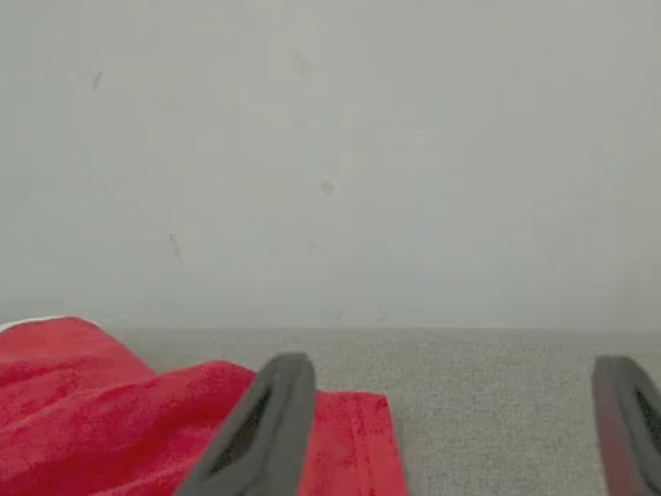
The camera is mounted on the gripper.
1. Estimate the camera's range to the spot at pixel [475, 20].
~484 mm
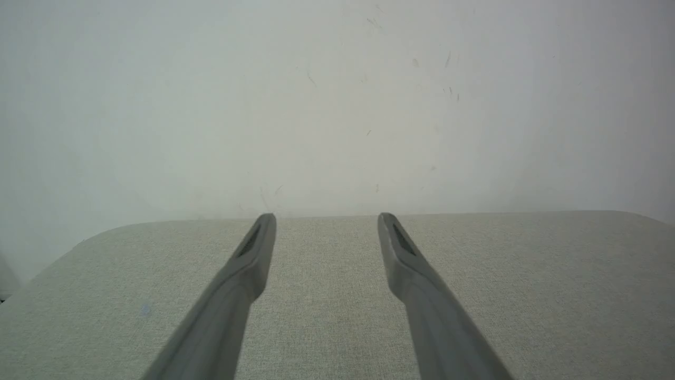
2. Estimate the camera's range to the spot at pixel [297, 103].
~514 mm
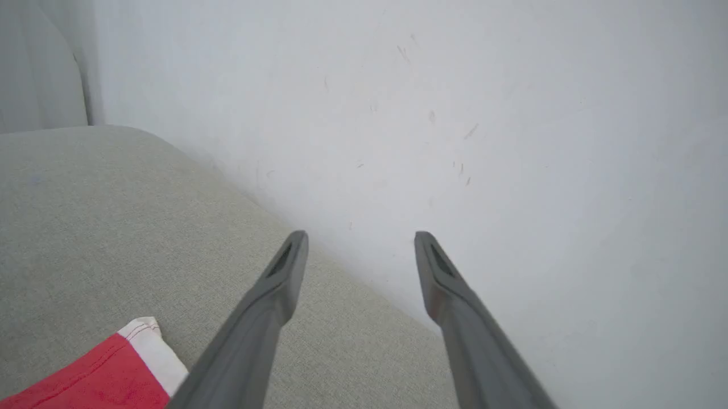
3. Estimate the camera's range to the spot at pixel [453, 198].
~453 mm
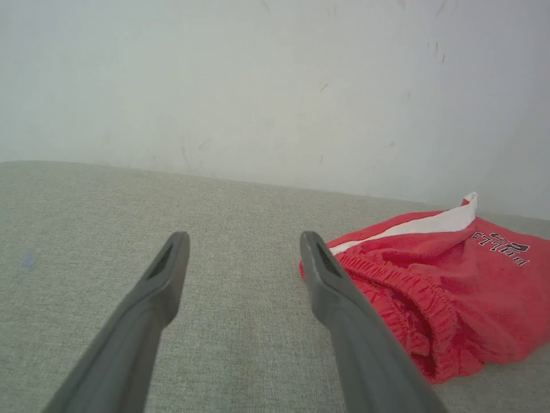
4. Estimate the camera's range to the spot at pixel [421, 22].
~442 mm
